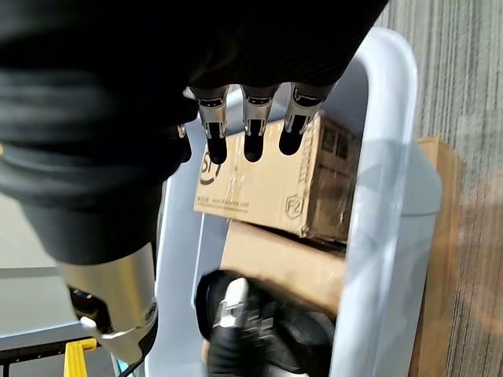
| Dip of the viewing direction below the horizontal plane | 38 deg |
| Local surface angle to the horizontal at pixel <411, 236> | 86 deg |
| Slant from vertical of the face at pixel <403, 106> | 34 deg |
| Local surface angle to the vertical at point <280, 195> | 85 deg |
